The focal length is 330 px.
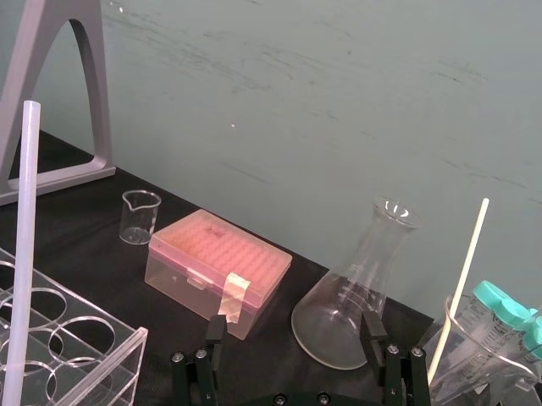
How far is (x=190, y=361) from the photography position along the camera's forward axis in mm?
148

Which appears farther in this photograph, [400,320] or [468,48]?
[468,48]

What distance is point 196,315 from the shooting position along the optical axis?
30.2 centimetres

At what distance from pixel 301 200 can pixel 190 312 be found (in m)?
0.43

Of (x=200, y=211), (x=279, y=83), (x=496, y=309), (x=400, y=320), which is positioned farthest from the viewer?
(x=279, y=83)

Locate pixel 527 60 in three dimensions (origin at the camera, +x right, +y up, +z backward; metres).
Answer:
(0.384, 0.225, -0.502)

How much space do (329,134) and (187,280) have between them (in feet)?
1.45

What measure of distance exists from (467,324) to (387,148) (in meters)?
0.39

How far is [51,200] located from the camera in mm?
378

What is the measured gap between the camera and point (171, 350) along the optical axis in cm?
26.3

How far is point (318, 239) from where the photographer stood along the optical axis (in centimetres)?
71.5

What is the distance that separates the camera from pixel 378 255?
0.897 ft

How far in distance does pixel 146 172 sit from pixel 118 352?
717mm

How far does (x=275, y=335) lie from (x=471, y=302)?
17.5 cm

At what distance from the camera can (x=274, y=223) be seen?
74.0cm

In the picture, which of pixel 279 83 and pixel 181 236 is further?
pixel 279 83

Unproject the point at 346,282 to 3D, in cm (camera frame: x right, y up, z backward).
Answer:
(6.1, -6.3, -28.1)

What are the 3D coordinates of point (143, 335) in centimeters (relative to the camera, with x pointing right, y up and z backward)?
(-7.0, -6.8, -17.7)

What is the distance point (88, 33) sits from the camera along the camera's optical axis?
348mm

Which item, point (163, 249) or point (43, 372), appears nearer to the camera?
point (43, 372)

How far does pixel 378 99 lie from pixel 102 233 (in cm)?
48.8

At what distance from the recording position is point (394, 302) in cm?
41.7

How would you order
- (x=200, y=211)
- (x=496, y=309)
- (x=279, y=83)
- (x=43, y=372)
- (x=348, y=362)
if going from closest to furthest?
(x=43, y=372), (x=496, y=309), (x=348, y=362), (x=200, y=211), (x=279, y=83)
